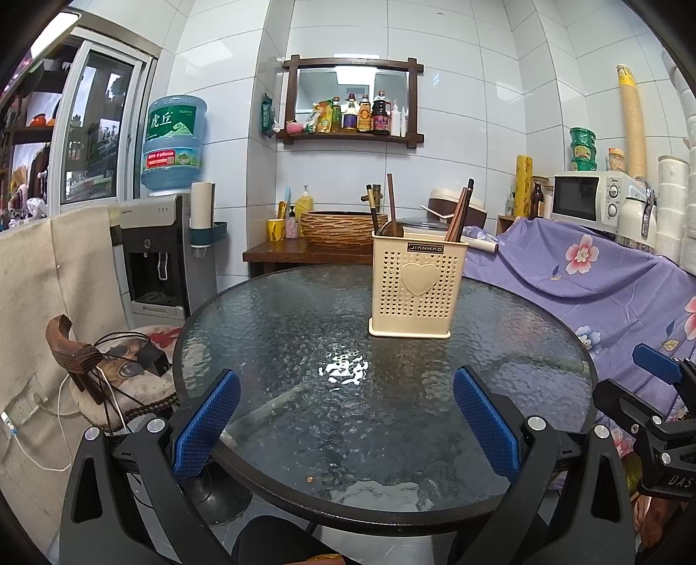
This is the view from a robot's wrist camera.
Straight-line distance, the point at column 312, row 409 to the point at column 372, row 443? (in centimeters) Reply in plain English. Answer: Roughly 7.5 centimetres in a straight line.
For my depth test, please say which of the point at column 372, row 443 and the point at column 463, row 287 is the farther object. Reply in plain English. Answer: The point at column 463, row 287 is further.
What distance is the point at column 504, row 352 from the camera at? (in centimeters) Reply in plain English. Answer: Roughly 37.0 centimetres from the viewpoint.
